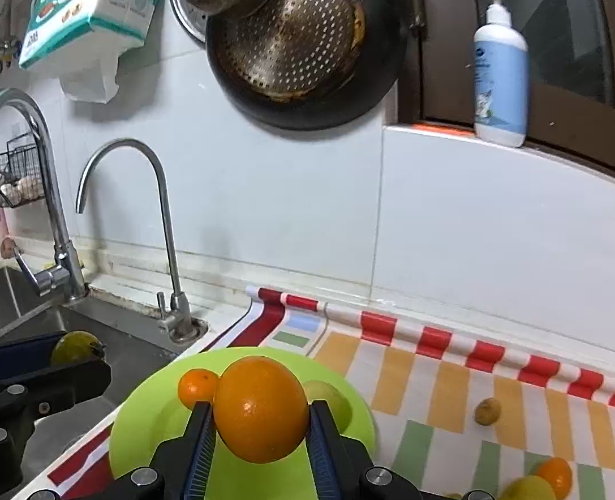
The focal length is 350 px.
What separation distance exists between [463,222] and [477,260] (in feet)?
0.142

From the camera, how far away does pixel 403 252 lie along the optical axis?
1.260 ft

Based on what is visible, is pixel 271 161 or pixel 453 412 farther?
pixel 271 161

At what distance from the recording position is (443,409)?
300mm

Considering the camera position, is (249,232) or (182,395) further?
(249,232)

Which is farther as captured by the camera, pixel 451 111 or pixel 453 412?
pixel 451 111

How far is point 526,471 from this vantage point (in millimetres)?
220

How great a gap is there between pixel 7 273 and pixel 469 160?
1.017m

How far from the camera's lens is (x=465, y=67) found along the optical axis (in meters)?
0.347

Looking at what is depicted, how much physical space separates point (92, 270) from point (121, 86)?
36.2cm

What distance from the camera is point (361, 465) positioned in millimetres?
76

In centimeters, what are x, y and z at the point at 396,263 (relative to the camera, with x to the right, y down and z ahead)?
(10.2, 1.2, 39.1)

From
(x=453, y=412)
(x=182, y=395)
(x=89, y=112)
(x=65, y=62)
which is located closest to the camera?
(x=182, y=395)

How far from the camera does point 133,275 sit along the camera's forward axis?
55.0cm

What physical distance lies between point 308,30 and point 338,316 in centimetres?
32.0

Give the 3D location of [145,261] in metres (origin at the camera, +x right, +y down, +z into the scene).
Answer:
(-0.266, 0.012, 0.535)

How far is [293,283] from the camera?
17.67 inches

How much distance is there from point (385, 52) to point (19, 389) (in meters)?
0.368

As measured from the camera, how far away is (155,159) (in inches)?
13.44

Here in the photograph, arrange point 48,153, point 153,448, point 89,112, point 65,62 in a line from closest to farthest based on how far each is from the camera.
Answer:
point 153,448
point 65,62
point 48,153
point 89,112

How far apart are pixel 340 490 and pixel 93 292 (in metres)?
0.607

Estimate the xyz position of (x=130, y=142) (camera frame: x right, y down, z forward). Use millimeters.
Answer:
(-167, -113, 302)

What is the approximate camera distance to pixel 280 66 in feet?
1.059
